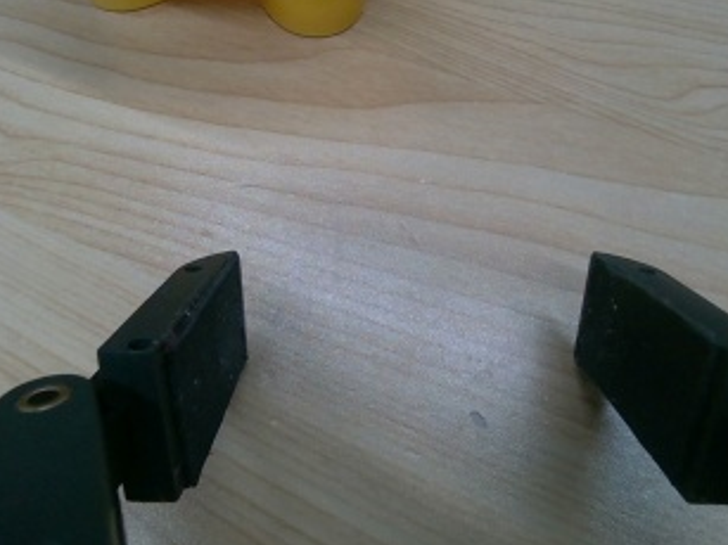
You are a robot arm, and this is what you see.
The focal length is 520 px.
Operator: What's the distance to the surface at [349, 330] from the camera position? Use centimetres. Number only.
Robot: 10.8
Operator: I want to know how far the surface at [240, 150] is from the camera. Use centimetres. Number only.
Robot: 13.1
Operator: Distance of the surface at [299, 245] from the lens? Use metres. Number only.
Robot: 0.118
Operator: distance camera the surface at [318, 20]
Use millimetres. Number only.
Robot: 147
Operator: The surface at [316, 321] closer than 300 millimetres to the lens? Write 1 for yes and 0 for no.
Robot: 1
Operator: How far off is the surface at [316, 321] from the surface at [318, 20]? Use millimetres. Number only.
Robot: 91
